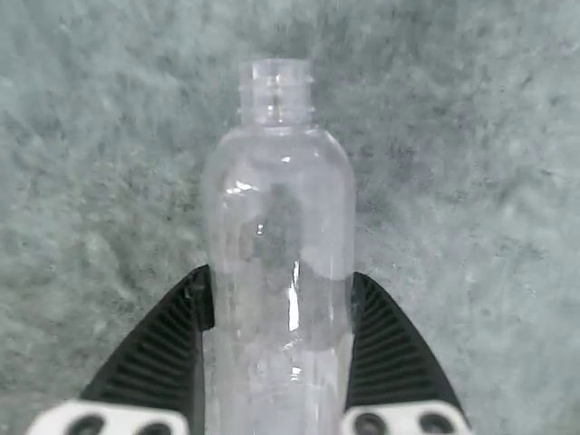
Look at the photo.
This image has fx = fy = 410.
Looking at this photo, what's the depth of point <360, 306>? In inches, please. That's 4.6 inches.
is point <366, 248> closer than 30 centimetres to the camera Yes.
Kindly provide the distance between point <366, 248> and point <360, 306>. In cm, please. Approximately 5.2 centimetres.
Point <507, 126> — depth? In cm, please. I'd say 16.2 centimetres.
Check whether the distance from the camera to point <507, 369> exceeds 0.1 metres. Yes.
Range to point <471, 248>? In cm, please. Somewhere near 17.2 centimetres.
